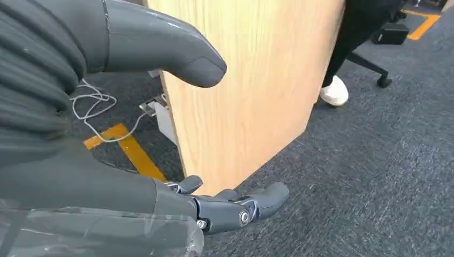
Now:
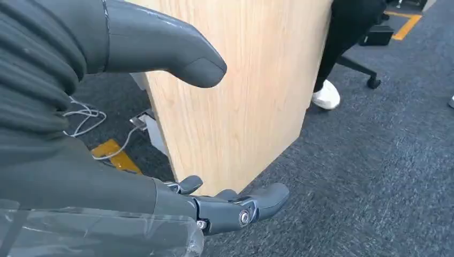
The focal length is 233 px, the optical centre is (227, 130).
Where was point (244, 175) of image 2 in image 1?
[248, 164]
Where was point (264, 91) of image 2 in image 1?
[272, 82]
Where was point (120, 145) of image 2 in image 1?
[128, 130]
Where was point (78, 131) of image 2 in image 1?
[89, 113]
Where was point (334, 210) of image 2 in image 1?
[335, 204]
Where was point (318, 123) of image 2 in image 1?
[325, 118]
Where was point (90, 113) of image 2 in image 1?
[101, 97]
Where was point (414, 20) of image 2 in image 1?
[431, 20]
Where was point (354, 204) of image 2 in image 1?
[354, 200]
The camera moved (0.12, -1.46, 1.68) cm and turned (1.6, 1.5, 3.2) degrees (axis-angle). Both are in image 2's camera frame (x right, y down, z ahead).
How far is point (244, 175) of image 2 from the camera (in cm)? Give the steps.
Same point in image 1: (248, 164)
Lens distortion: small
Without the rotation = (248, 164) rotated by (-1.6, -1.5, -3.2) degrees = (244, 170)
Parallax in y = 170 - 175 = -5 px, too small to triangulate
Depth ≈ 81.5 cm
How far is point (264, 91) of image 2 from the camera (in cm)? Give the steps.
Same point in image 1: (272, 82)
Lens distortion: small
Without the rotation = (272, 82) rotated by (-1.6, -1.5, -3.2) degrees = (263, 87)
Parallax in y = 87 - 91 = -4 px, too small to triangulate
Depth ≈ 62.7 cm
